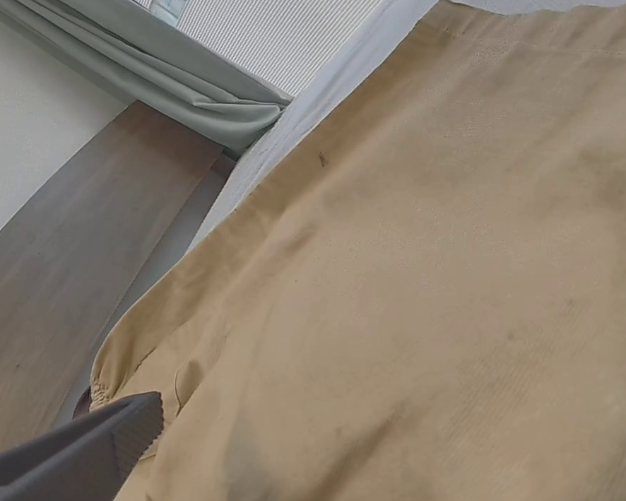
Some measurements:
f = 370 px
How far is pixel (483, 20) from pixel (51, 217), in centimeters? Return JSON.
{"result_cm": 112.9}

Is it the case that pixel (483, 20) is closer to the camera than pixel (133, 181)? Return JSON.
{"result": true}

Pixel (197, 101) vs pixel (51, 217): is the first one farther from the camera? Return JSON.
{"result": true}

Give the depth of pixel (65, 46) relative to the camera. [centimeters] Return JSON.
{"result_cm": 103.0}

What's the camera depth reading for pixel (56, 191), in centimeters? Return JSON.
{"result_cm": 95.0}

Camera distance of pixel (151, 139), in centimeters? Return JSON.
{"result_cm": 120.1}

